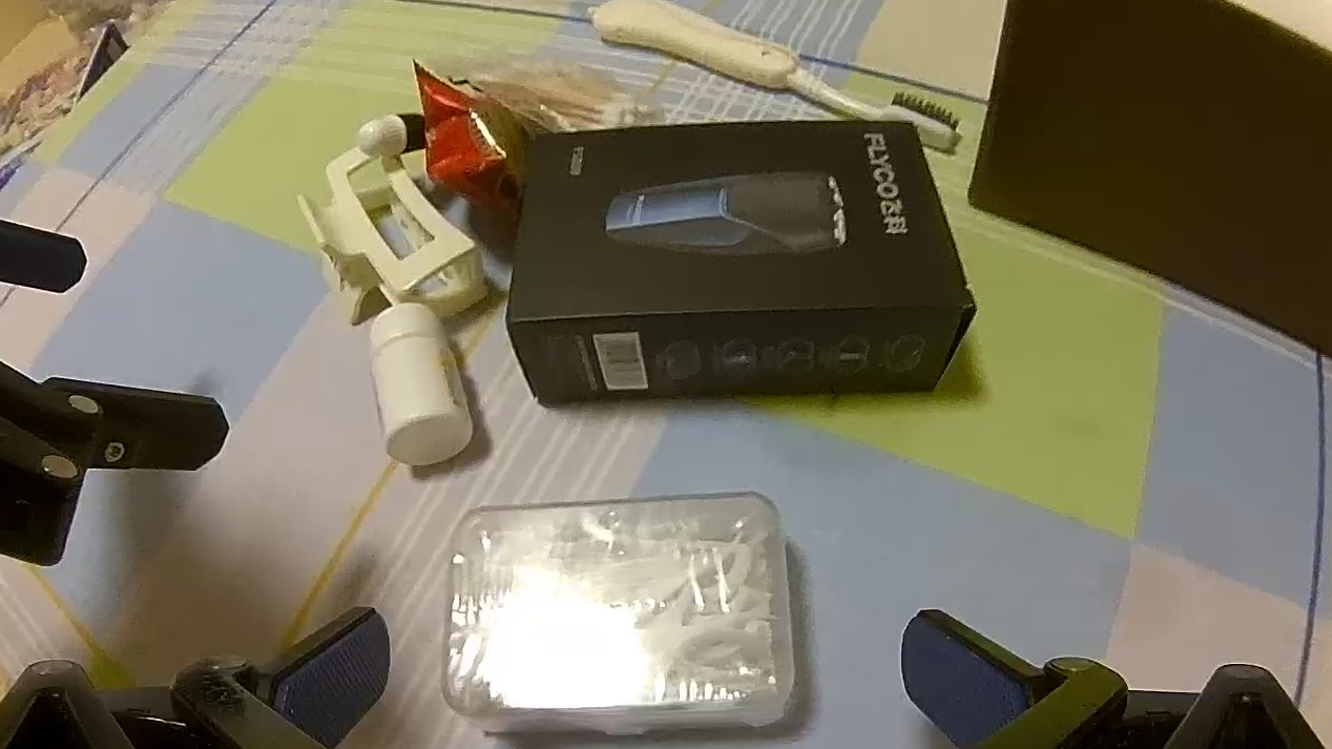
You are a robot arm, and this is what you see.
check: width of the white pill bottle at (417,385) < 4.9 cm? Yes.
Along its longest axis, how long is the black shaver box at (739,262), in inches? 5.0 in.
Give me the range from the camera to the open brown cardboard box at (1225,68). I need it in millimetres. 161 mm.
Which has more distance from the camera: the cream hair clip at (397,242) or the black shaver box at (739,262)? The cream hair clip.
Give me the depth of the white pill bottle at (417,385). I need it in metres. 0.228 m.
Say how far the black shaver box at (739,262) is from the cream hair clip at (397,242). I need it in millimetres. 126 mm.
